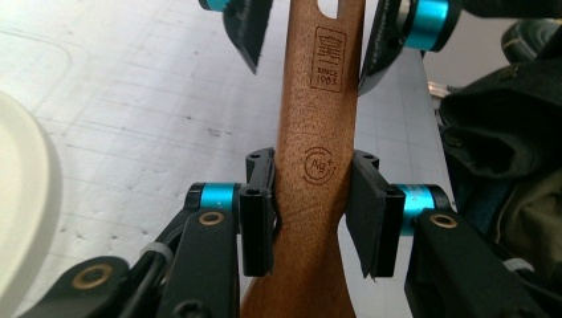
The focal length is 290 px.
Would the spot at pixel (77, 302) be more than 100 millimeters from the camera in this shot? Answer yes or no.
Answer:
no
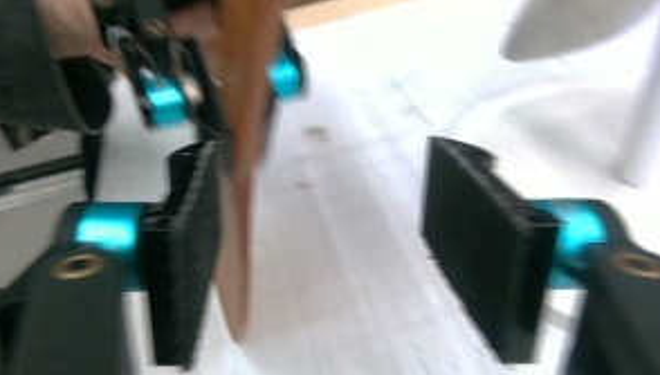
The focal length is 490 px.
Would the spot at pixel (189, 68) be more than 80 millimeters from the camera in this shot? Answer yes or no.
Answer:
yes
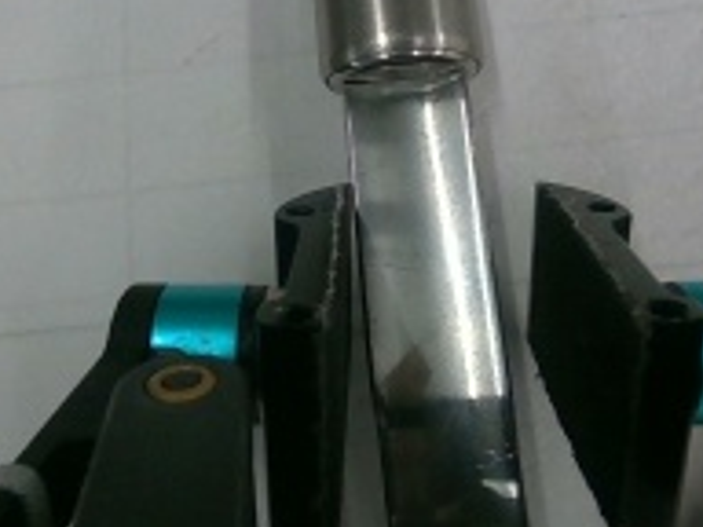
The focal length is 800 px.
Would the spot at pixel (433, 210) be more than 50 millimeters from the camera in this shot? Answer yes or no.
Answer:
yes
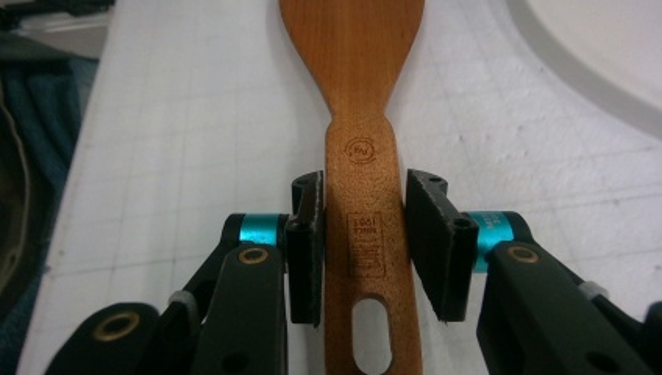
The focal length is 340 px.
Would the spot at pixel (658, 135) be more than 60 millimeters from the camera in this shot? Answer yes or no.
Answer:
yes
